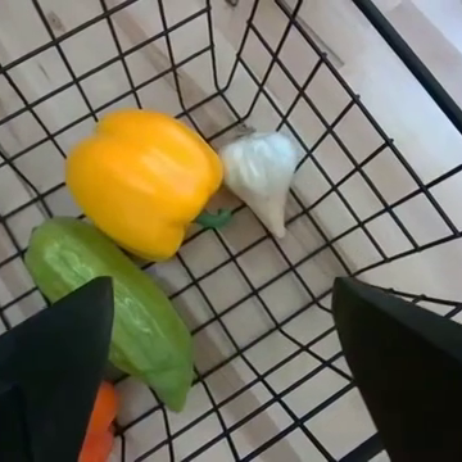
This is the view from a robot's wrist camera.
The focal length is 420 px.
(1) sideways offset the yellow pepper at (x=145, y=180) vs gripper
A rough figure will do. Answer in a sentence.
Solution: The lateral offset of the yellow pepper at (x=145, y=180) from the gripper fingertips is 0.03 m to the left.
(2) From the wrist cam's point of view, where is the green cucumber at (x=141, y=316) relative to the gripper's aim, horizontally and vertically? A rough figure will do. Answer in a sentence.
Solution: The end effector points straight at the green cucumber at (x=141, y=316) after shifting 0.04 m to the left and 0.06 m down.
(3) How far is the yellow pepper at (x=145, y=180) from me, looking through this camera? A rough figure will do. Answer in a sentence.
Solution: The yellow pepper at (x=145, y=180) is at a depth of 0.20 m.
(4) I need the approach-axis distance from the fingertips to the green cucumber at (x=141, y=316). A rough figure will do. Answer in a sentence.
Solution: For the fingertips to be even with the green cucumber at (x=141, y=316), the arm must advance 0.09 m.
